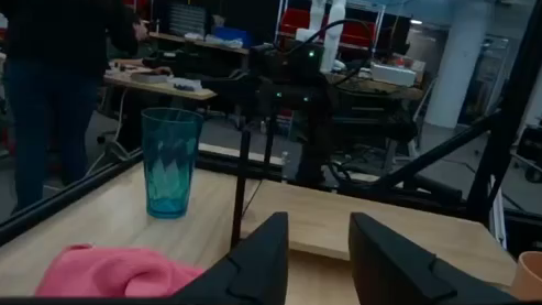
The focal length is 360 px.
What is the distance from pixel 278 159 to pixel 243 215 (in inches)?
13.31

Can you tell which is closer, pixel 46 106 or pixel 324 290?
pixel 324 290

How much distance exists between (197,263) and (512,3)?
5.325 metres

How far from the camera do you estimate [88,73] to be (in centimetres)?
158.5

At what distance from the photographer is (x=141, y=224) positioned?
0.526 metres

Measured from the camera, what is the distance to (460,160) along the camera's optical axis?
0.765m

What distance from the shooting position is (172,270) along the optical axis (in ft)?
1.275

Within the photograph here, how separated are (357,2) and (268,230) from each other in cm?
500.2

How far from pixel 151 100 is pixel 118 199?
2038 millimetres

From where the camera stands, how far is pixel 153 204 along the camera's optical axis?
0.546 m

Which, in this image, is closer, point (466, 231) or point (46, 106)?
point (466, 231)

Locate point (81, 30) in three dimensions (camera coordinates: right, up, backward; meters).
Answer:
(-0.764, 0.493, -1.511)

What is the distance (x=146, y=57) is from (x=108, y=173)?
1.949 meters

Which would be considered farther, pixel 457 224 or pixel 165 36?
pixel 165 36

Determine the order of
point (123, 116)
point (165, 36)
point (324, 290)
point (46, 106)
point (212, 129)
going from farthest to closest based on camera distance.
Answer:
point (165, 36) → point (212, 129) → point (123, 116) → point (46, 106) → point (324, 290)

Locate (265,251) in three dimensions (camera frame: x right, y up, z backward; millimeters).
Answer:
(-1, -22, -77)

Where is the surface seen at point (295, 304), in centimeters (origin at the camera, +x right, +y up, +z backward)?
(2.8, -17.6, -40.2)

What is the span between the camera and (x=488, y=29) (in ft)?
14.337

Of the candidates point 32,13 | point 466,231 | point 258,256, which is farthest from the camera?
point 32,13

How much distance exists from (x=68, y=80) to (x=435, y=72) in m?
4.277

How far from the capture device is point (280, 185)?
642 millimetres

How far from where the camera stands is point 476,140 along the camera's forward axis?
677mm

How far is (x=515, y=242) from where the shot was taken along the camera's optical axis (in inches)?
27.05
